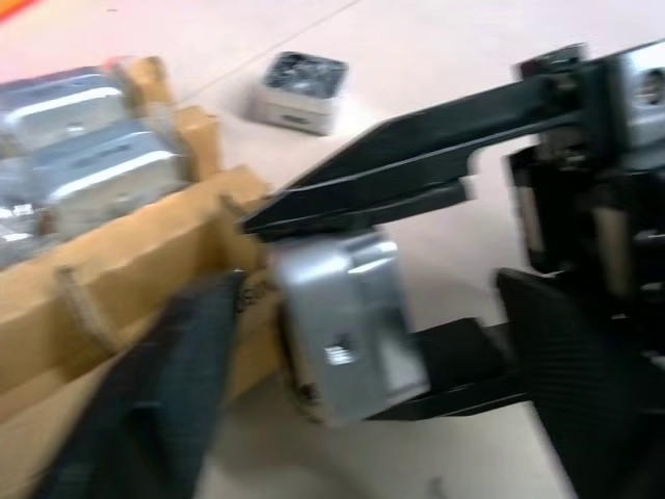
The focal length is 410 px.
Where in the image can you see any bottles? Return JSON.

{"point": null}

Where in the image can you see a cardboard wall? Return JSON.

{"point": [124, 270]}

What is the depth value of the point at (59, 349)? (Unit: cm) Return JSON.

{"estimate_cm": 12.1}

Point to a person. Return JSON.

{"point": null}

